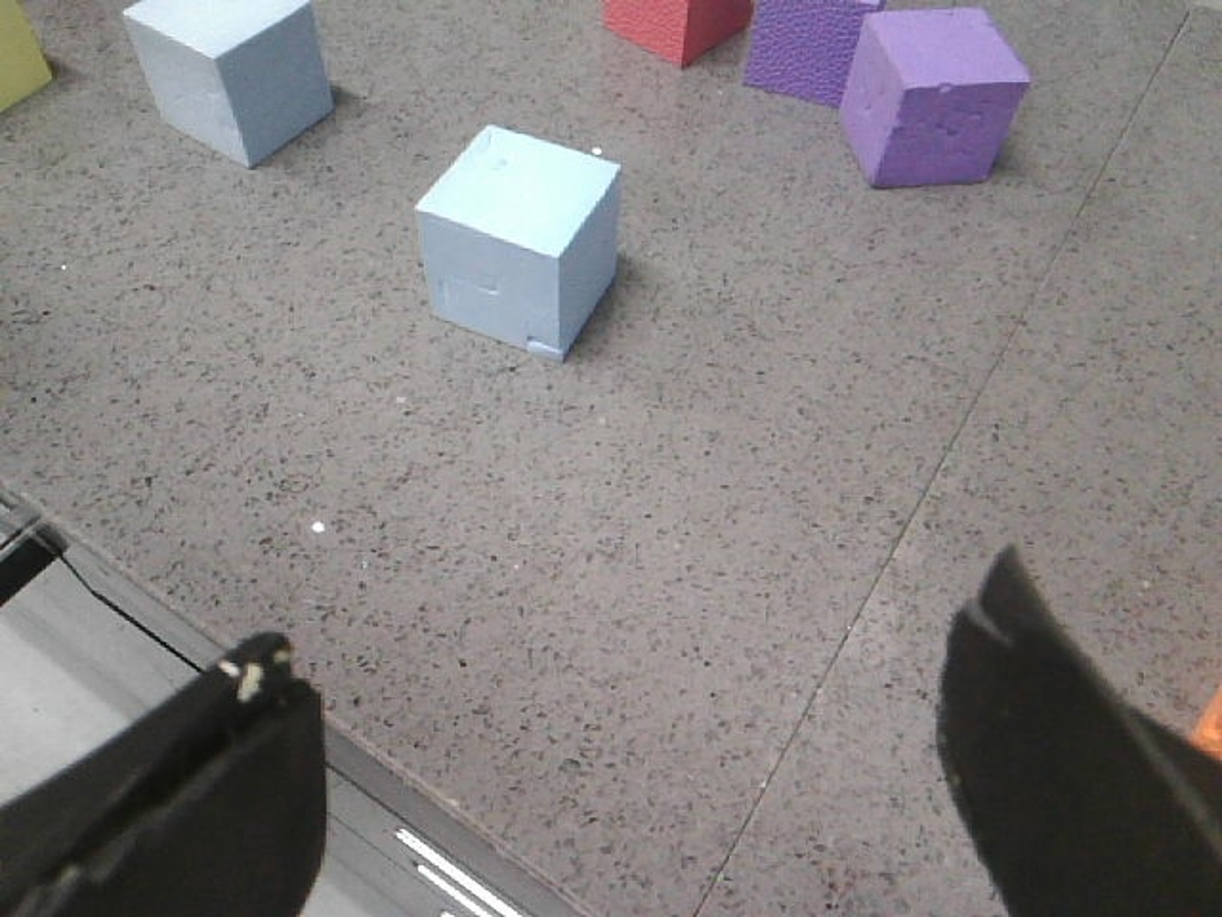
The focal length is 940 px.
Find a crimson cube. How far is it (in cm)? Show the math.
Pixel: (694, 33)
Edge pixels: (617, 33), (736, 33)
Apparent size = 736 − 617 = 119 px
Real size ≈ 6.7 cm
Depth = focal length × real size ÷ apparent size = 940 × 6.7 ÷ 119 = 52.9 cm
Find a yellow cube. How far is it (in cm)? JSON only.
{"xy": [27, 71], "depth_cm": 47.7}
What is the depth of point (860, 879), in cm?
27.8
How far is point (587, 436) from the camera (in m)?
0.37
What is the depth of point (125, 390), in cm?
37.3
